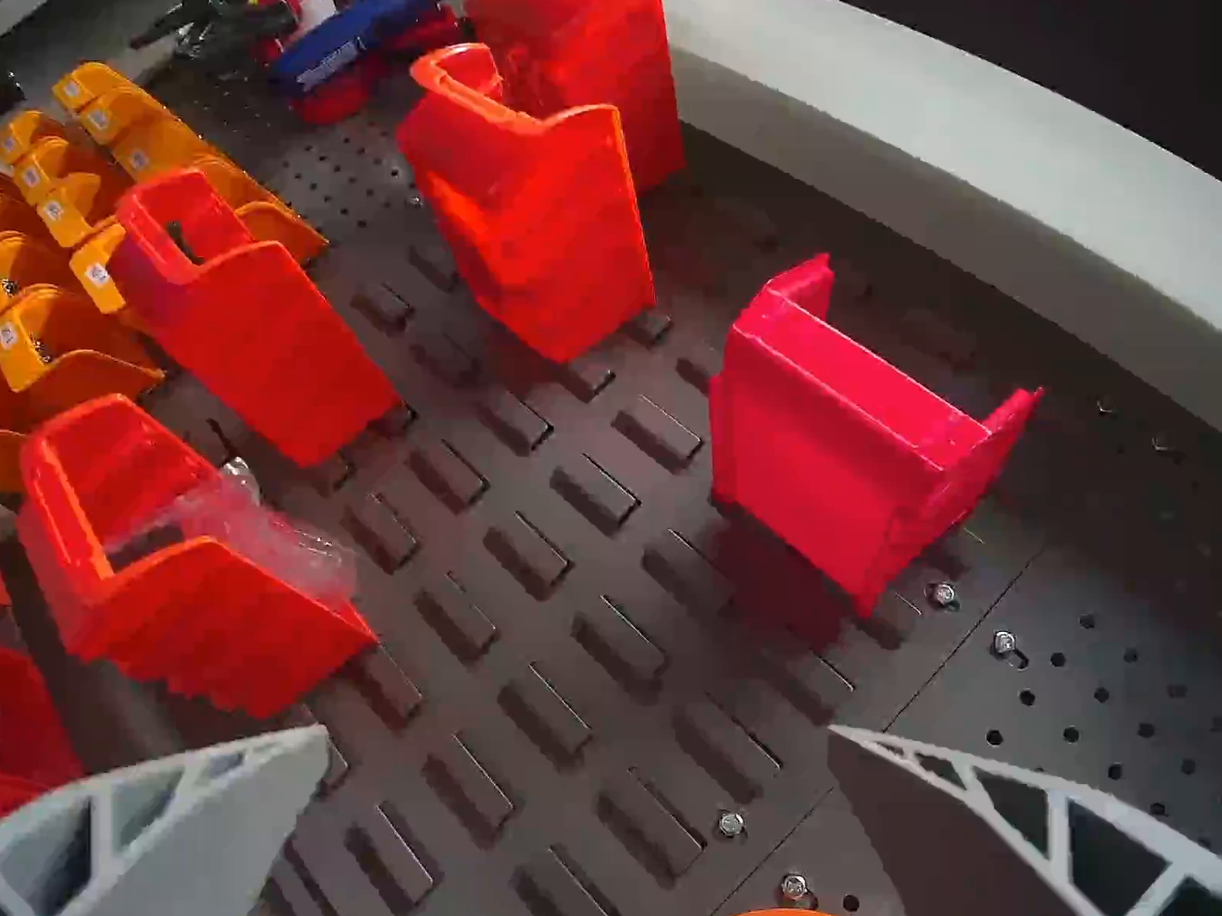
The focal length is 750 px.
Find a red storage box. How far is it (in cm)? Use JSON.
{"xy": [527, 194], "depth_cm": 33.7}
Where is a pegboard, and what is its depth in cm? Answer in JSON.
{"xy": [610, 667], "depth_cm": 37.5}
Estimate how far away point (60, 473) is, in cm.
28.8
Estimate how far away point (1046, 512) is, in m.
0.367
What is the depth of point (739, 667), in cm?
36.3
